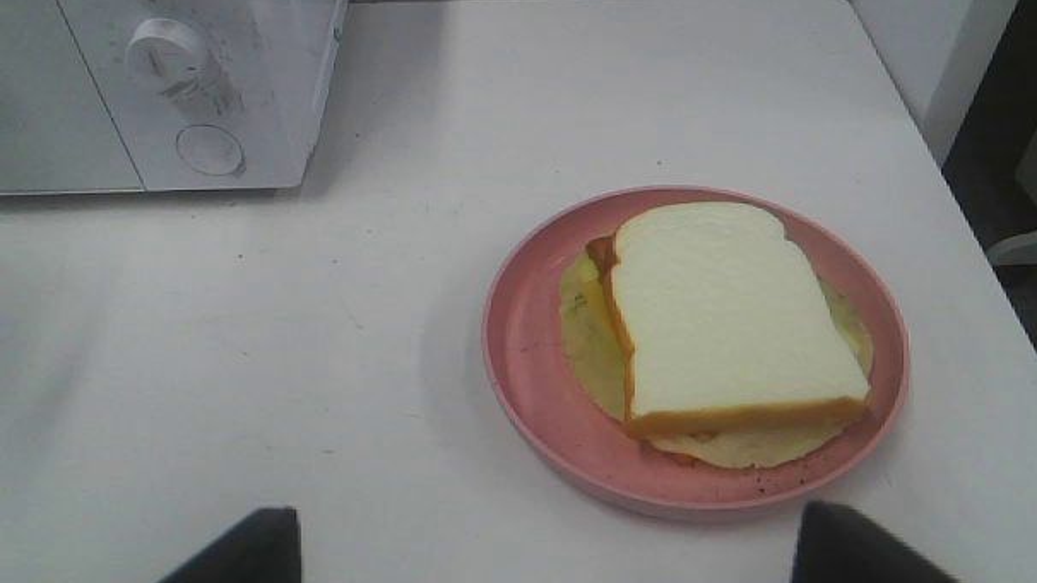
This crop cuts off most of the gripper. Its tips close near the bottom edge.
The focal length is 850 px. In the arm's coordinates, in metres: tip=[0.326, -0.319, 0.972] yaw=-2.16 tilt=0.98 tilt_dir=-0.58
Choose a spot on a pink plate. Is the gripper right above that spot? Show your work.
Pink plate: at (538, 390)
Going straight down, the gripper lands: below the picture
Gap right in the picture: about 0.001 m
Gap up in the picture: about 0.189 m
Picture right, in the arm's axes = (cos(yaw), sin(yaw)) = (cos(-2.16), sin(-2.16)) = (-0.556, -0.831)
Picture up, in the arm's axes = (-sin(yaw), cos(yaw)) = (0.831, -0.556)
Move = gap right * picture right + gap up * picture up = 0.001 * (-0.556, -0.831) + 0.189 * (0.831, -0.556) = (0.157, -0.106) m
New position = tip + move = (0.326, -0.319) + (0.157, -0.106) = (0.483, -0.425) m
Distance to move = sqrt(0.157^2 + (-0.106)^2) = 0.189 m
Lined up (within 0.02 m)? 0.189 >= 0.02, so no
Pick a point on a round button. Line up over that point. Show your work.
Round button: at (207, 147)
Going straight down, the gripper lands: below the picture
Gap right in the picture: about -0.186 m
Gap up in the picture: about 0.333 m
Picture right, in the arm's axes = (cos(yaw), sin(yaw)) = (cos(-2.16), sin(-2.16)) = (-0.556, -0.831)
Picture up, in the arm's axes = (-sin(yaw), cos(yaw)) = (0.831, -0.556)
Move = gap right * picture right + gap up * picture up = -0.186 * (-0.556, -0.831) + 0.333 * (0.831, -0.556) = (0.380, -0.031) m
New position = tip + move = (0.326, -0.319) + (0.380, -0.031) = (0.706, -0.350) m
Distance to move = sqrt(0.380^2 + (-0.031)^2) = 0.381 m
Lined up to begin with (within 0.02 m)? 0.381 >= 0.02, so no
